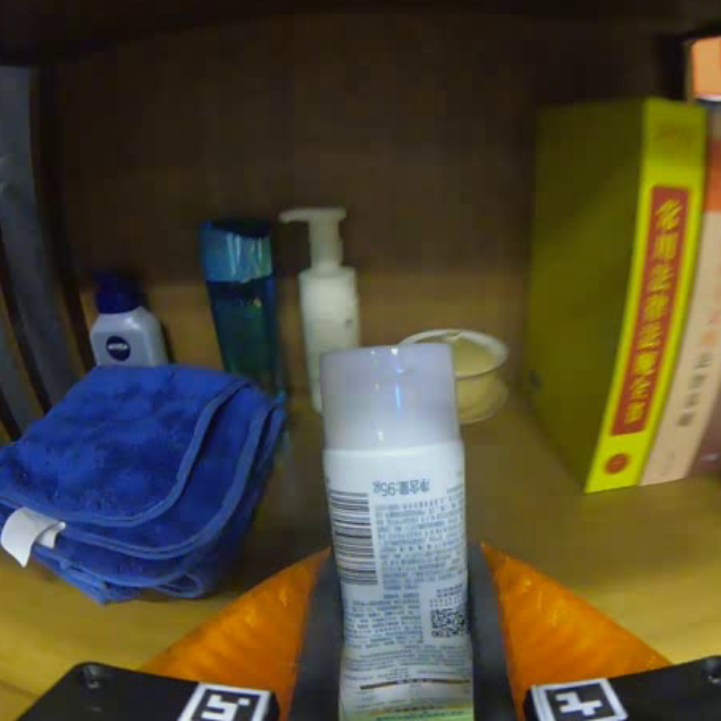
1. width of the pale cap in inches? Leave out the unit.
1.2
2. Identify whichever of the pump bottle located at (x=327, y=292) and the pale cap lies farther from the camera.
pump bottle
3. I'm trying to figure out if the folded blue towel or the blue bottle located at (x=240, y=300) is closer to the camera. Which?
folded blue towel
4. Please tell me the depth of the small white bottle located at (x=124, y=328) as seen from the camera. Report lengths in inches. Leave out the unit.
16.0
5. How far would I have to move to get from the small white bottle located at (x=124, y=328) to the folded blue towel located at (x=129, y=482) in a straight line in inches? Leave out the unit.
7.6
